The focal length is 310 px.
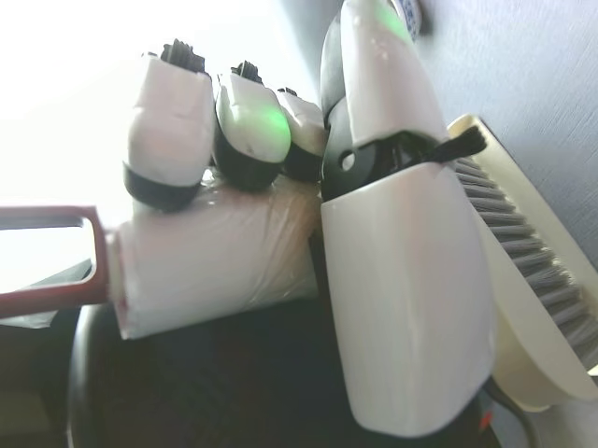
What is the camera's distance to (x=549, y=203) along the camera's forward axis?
0.601 feet
